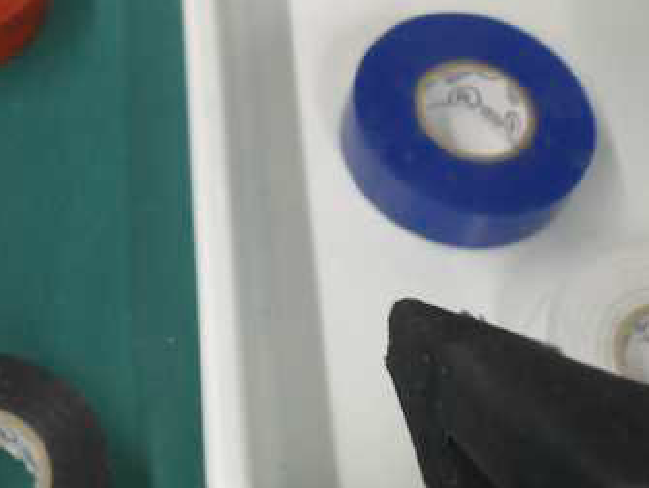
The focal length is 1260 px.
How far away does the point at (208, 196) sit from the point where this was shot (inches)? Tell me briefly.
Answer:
The point at (208, 196) sits 12.4 inches from the camera.
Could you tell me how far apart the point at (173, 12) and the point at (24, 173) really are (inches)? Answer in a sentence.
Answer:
Between the point at (173, 12) and the point at (24, 173), the distance is 3.0 inches.
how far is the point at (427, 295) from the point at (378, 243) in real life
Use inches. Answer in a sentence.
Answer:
The segment joining the point at (378, 243) and the point at (427, 295) has a length of 0.8 inches.
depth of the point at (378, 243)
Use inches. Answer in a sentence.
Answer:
Along the camera's viewing axis, the point at (378, 243) is 14.4 inches out.
